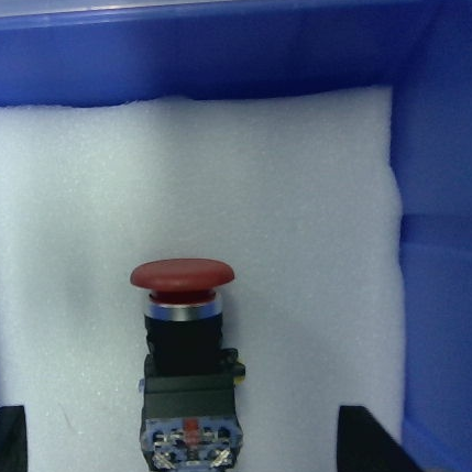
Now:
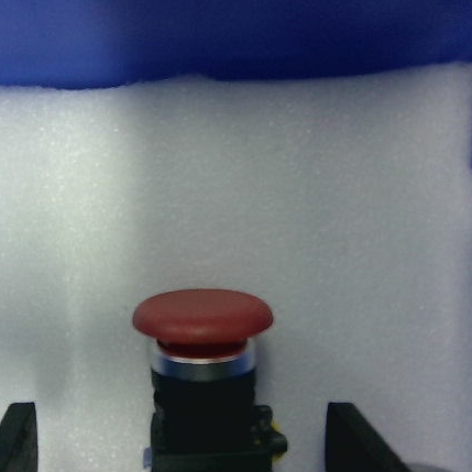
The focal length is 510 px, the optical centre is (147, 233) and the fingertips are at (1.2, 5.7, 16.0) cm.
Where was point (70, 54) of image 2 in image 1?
[84, 81]
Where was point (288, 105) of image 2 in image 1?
[249, 118]
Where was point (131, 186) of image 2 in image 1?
[129, 180]
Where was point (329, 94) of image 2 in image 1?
[279, 110]
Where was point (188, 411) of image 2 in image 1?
[171, 344]
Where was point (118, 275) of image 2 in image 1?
[119, 249]
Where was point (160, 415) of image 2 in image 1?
[151, 351]
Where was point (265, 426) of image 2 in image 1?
[231, 360]
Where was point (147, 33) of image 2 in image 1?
[145, 66]
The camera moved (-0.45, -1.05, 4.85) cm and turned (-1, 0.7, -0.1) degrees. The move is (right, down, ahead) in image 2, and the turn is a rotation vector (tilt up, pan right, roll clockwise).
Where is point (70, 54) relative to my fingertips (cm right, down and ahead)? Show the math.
Same point in image 1: (84, 81)
Lens distortion: small
With the camera's turn undone = (84, 81) rotated by (1, -0.7, 0.1) degrees = (78, 71)
Parallax in y = 71 - 54 = 17 px
Pixels from centre = 71 - 233 = -162 px
Depth = (focal length * move down - pixels from centre * move ahead) / parallax = (510 * (-1.05) - (-162) * 4.85) / 17 = (-535.5 - (-785.7)) / 17 = 250.2 / 17 = 14.7 cm
Right of the camera = (x - centre x) * depth / focal length = (70 - 147) * 14.7 / 510 = -2.2 cm
Down from the camera = (y - centre y) * depth / focal length = (54 - 233) * 14.7 / 510 = -5.2 cm
Offset = (right, down, depth) - fingertips = (-2.2, -5.2, 14.7) - (1.2, 5.7, 16.0) = (-3.4, -10.9, -1.3) cm
Between the fingers? no
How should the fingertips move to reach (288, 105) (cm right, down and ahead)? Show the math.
Same point in image 1: (249, 118)
Lens distortion: small
With the camera's turn undone = (249, 118) rotated by (1, -0.7, 0.1) degrees = (243, 109)
Parallax in x = 243 - 288 = -45 px
Pixels from centre = 243 - 147 = 96 px
Depth = (focal length * move right - pixels from centre * move ahead) / parallax = (510 * (-0.45) - 96 * 4.85) / (-45) = (-229.5 - 465.6) / (-45) = -695.1 / (-45) = 15.4 cm
Right of the camera = (x - centre x) * depth / focal length = (288 - 147) * 15.4 / 510 = 4.3 cm
Down from the camera = (y - centre y) * depth / focal length = (105 - 233) * 15.4 / 510 = -3.9 cm
Offset = (right, down, depth) - fingertips = (4.3, -3.9, 15.4) - (1.2, 5.7, 16.0) = (3.1, -9.6, -0.6) cm
Between the fingers? no
